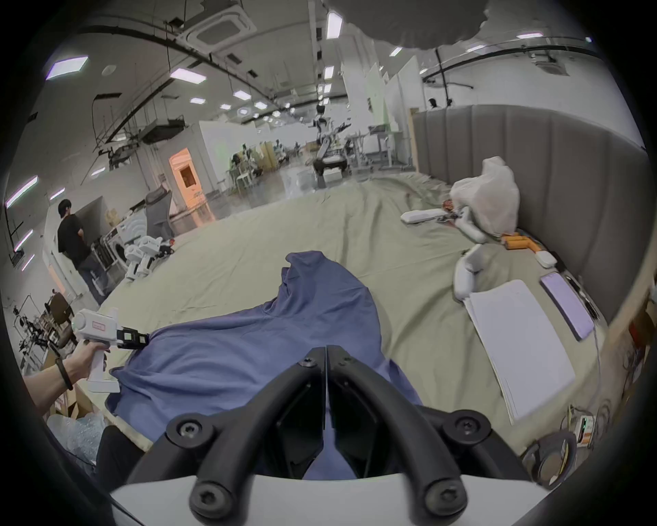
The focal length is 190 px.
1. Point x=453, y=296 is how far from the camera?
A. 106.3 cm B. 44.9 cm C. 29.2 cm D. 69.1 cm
C
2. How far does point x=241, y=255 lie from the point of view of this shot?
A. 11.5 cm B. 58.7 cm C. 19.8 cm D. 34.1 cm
B
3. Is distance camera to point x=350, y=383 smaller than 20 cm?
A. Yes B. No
A
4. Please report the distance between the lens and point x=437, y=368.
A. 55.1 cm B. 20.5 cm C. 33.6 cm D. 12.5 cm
B
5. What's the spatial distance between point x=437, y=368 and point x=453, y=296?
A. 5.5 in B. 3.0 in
A
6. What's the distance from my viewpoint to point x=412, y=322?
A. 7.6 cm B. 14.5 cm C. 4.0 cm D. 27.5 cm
D
